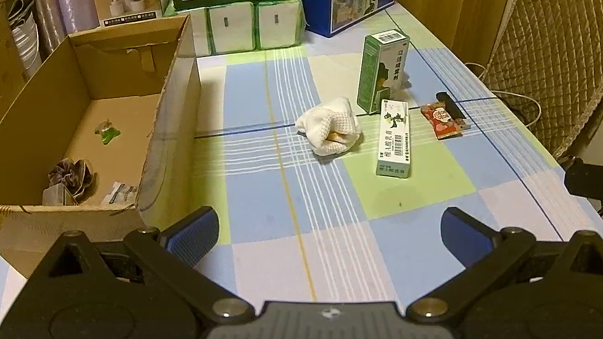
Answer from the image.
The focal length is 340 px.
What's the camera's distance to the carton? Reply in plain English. Its depth is about 33.7 centimeters.
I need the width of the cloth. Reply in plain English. That'd be about 7.1 centimeters.
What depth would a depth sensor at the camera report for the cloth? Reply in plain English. 41.1 centimeters, roughly.
